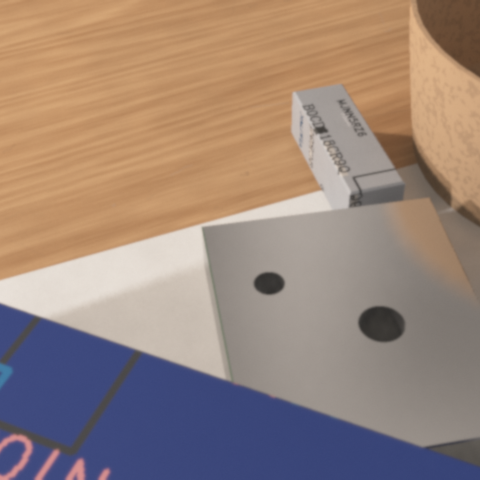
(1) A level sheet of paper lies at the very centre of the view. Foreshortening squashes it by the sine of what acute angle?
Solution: 44°
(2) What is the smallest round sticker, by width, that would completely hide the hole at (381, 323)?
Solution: 0.015 m
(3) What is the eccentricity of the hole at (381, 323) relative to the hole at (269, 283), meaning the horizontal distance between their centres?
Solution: 0.039 m
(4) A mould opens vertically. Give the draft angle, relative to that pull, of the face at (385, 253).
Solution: 90°
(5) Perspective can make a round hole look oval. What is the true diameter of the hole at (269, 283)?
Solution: 0.010 m
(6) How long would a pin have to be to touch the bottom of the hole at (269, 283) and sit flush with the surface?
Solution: 0.010 m
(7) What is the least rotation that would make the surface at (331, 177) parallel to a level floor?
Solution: 90°
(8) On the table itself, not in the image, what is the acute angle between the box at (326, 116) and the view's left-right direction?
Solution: 74°
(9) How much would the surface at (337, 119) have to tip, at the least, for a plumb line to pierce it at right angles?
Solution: 0°
